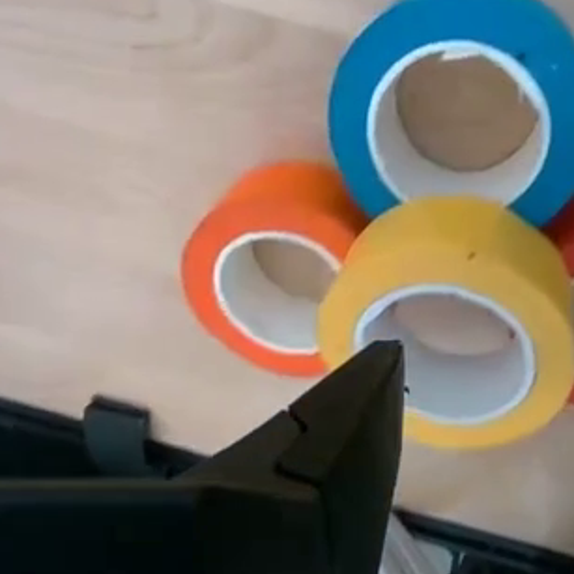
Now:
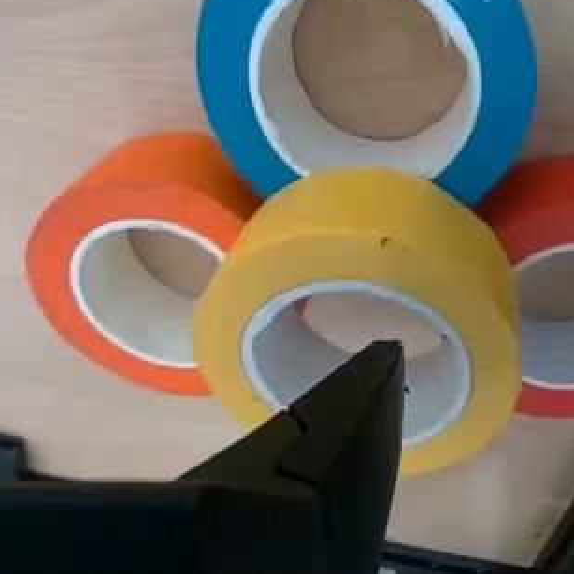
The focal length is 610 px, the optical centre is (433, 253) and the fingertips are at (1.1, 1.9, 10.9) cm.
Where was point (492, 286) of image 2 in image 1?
[555, 294]
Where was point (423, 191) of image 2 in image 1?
[499, 215]
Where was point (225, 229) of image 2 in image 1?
[339, 241]
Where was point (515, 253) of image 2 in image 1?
out of view
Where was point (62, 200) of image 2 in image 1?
[213, 215]
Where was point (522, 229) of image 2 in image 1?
out of view
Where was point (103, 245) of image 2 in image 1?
[240, 252]
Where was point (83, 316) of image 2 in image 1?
[220, 310]
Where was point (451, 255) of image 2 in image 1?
[522, 268]
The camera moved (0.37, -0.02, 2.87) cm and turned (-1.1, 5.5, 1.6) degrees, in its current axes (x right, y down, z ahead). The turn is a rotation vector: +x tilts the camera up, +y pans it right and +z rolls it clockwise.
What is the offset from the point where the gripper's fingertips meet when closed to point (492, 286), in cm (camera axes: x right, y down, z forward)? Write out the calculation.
Same point in image 1: (555, 294)
Lens distortion: small
Corrected for the turn = (555, 294) rotated by (1.1, -5.5, -1.6) degrees = (496, 279)
Shift in y = 279 - 286 = -7 px, too small to triangulate
Depth by eye ≈ 10.5 cm
Right of the camera = (x - centre x) · depth / focal length = (492 - 433) · 10.5 / 610 = 1.0 cm
Down from the camera = (y - centre y) · depth / focal length = (286 - 253) · 10.5 / 610 = 0.6 cm
From the fingertips = (right, down, depth) - fingertips = (1.0, 0.6, 10.5) - (1.1, 1.9, 10.9) = (-0.1, -1.3, -0.4) cm
Between the fingers? maybe
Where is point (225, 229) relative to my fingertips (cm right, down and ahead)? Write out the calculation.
Same point in image 1: (339, 241)
Lens distortion: small
Corrected for the turn = (339, 241) rotated by (1.1, -5.5, -1.6) degrees = (277, 232)
Shift in x = 277 - 225 = 52 px
Pixels from centre = 277 - 433 = -156 px
Depth = (focal length · move right - pixels from centre · move ahead) / shift = (610 · 0.37 - (-156) · 2.87) / 52 = (225.7 - (-447.72)) / 52 = 673.42 / 52 = 13.0 cm
Right of the camera = (x - centre x) · depth / focal length = (225 - 433) · 13.0 / 610 = -4.4 cm
Down from the camera = (y - centre y) · depth / focal length = (229 - 253) · 13.0 / 610 = -0.5 cm
From the fingertips = (right, down, depth) - fingertips = (-4.4, -0.5, 13.0) - (1.1, 1.9, 10.9) = (-5.5, -2.4, 2.1) cm
Between the fingers? no
